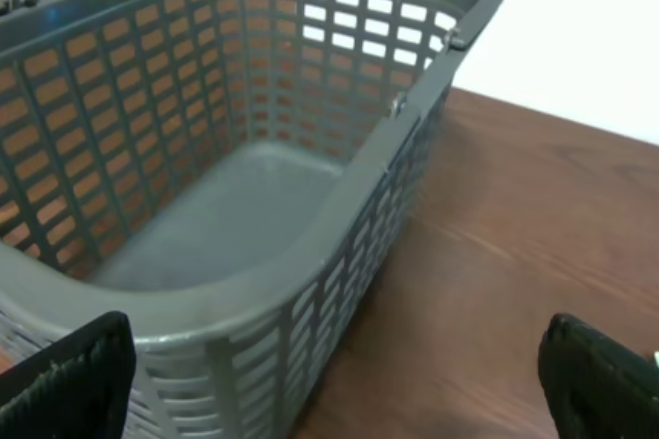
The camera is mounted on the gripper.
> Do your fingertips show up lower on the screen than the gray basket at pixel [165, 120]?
Yes.
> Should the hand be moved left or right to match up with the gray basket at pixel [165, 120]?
Relative to my fingers, the gray basket is on my left.
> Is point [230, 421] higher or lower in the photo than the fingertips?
Point [230, 421] is lower in the photo.
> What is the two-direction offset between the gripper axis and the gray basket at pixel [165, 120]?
Aligning the claw with the gray basket at pixel [165, 120] in the gripper's frame takes 170 millimetres left and 109 millimetres down.
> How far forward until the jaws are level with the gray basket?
To be level with the gray basket, the gripper must still advance 398 millimetres.
